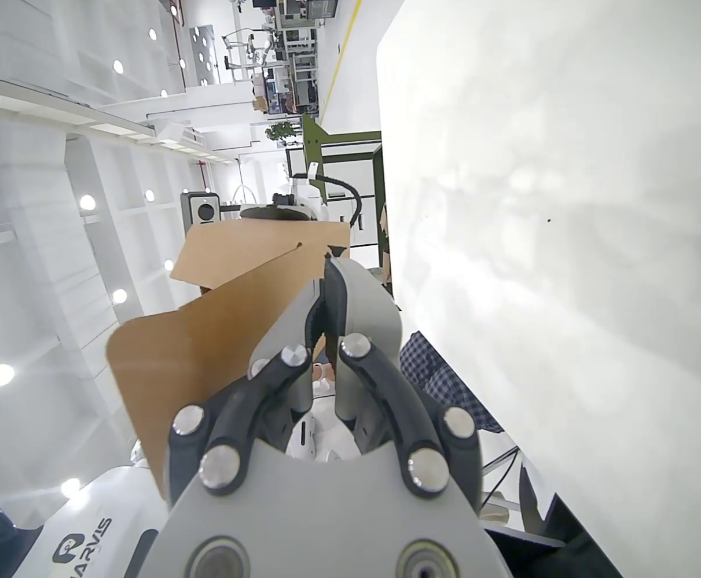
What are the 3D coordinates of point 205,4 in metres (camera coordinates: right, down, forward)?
(-2.385, -4.661, 3.836)

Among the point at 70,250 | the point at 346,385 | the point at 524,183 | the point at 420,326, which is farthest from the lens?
the point at 70,250

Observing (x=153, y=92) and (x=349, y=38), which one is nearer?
(x=349, y=38)

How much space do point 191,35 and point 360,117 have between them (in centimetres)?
465.0

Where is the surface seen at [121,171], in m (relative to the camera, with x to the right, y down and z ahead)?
(-3.542, -1.817, 3.891)

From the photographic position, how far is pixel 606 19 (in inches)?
5.74

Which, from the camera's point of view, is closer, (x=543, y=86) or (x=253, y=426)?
(x=253, y=426)

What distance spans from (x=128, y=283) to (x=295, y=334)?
17.173 feet

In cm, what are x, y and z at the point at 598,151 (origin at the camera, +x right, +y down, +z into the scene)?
(17.4, -9.5, 17.8)

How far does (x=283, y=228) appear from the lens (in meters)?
0.190

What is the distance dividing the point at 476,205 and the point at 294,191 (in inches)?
9.00

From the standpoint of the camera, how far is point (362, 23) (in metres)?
1.693

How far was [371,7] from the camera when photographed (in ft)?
4.957

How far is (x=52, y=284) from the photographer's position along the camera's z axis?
2.981 meters

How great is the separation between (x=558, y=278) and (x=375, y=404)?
242 mm

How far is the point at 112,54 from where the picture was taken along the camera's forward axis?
3413 mm

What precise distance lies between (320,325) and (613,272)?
0.704ft

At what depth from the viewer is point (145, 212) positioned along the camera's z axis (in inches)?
171.71

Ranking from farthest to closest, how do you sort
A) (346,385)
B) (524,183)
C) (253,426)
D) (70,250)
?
(70,250), (524,183), (346,385), (253,426)

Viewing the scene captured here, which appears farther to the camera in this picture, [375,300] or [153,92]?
[153,92]

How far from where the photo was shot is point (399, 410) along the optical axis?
0.069 metres

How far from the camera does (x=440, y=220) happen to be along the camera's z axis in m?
0.419

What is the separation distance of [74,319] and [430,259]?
4608mm
